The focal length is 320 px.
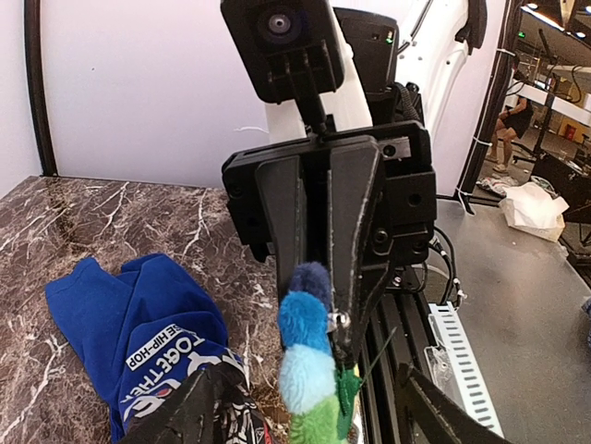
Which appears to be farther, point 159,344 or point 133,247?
point 133,247

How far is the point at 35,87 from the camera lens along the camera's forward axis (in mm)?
515

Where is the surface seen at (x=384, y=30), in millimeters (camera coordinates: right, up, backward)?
(59, 118, -169)

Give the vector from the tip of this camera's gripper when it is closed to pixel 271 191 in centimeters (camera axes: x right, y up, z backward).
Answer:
(-1.0, 6.5, -2.9)

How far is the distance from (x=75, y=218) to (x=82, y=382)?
1.068 ft

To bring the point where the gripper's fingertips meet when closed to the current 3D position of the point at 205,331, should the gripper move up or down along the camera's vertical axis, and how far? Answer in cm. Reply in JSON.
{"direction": "down", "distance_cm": 5.4}

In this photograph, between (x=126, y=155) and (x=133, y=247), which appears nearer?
(x=133, y=247)

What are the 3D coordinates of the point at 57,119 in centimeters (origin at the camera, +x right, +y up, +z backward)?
(-55.0, 23.6, -58.2)

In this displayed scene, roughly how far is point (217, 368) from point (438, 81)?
0.39 m

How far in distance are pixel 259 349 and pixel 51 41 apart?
0.74 meters

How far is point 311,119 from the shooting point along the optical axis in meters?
0.14

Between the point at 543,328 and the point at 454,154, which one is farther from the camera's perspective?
the point at 454,154

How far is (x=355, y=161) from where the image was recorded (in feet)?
0.38

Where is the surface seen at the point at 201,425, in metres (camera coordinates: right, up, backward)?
(-0.023, -0.053, -0.067)

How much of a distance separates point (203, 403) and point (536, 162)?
413.1cm

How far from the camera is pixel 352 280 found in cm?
8.9

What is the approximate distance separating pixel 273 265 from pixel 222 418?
26.4cm

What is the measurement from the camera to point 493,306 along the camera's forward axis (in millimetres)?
395

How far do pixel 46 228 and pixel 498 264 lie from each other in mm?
798

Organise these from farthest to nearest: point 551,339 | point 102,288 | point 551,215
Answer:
1. point 551,215
2. point 551,339
3. point 102,288

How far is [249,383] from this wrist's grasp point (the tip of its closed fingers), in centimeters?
22.6

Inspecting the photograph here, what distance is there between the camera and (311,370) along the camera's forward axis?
0.209 ft

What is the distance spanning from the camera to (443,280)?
43.9 cm

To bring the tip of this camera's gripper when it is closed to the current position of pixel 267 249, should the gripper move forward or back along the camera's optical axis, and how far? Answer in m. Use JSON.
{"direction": "forward", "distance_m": 0.084}

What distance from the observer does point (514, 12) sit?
41.8 cm

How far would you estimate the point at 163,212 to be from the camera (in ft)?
1.69

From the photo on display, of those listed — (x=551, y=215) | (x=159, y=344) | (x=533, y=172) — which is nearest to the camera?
(x=159, y=344)
